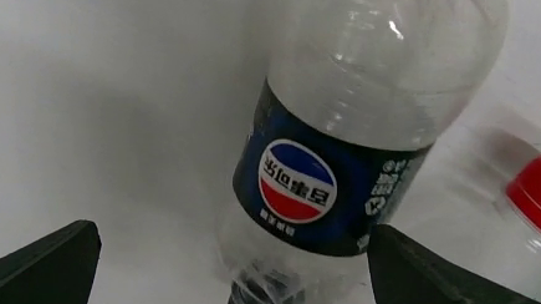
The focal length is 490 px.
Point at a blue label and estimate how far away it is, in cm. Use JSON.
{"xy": [314, 188], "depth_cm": 14.1}
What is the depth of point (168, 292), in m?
0.249
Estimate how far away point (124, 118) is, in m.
0.198
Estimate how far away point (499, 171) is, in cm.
19.5
